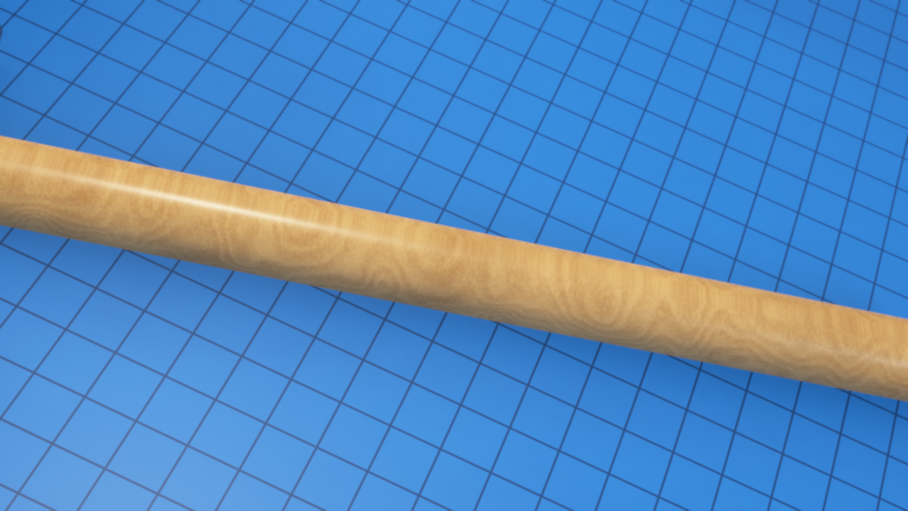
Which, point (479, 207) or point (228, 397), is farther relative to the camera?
point (479, 207)

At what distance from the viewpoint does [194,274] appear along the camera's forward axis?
350mm

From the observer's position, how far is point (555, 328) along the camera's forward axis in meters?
0.349

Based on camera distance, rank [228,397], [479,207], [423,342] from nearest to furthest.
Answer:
[228,397] < [423,342] < [479,207]

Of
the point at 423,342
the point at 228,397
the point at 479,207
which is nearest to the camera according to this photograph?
the point at 228,397

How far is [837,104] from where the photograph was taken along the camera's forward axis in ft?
1.454

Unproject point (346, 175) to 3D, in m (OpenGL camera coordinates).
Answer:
(-0.034, 0.025, -0.380)

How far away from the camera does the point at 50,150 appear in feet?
1.098

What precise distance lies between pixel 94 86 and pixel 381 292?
0.390ft

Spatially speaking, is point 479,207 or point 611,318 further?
point 479,207

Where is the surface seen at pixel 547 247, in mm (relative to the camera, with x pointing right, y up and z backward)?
(27, 2, -351)

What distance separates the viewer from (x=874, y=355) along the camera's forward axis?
35.2cm

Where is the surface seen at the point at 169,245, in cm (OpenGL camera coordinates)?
(-7.9, 0.3, -33.5)

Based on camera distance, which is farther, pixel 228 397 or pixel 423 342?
pixel 423 342

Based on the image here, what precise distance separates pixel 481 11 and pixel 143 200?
15.8 centimetres

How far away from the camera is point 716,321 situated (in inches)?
13.69

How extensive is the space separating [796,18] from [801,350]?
168mm

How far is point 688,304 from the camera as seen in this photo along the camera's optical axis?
34.7 cm

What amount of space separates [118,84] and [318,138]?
6.5cm

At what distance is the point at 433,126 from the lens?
39.9 centimetres

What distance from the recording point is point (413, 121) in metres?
0.398

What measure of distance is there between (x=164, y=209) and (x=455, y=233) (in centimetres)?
8.2

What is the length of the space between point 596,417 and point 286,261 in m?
0.100
